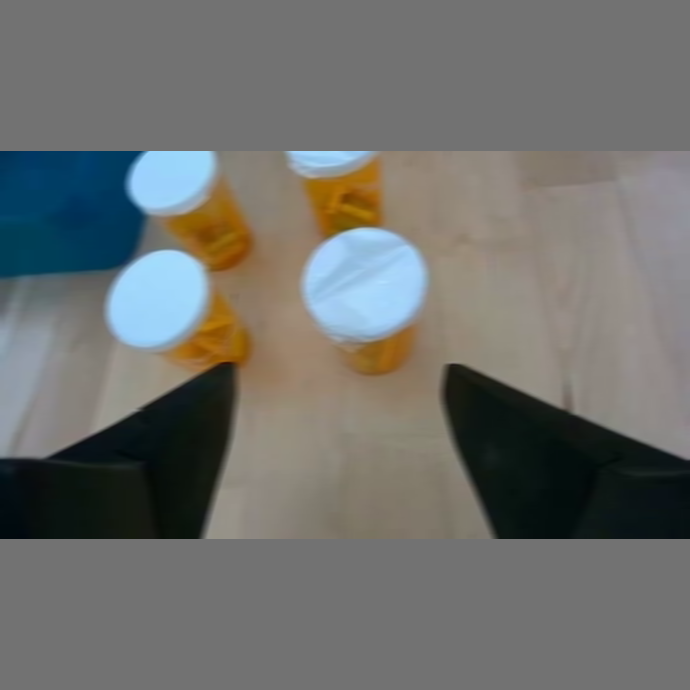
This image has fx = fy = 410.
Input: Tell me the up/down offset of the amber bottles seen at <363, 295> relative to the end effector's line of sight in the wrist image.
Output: 1.3 centimetres up
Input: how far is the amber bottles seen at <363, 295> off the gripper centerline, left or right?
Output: 1.2 centimetres to the right
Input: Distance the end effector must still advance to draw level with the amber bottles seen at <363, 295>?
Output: around 4.3 centimetres
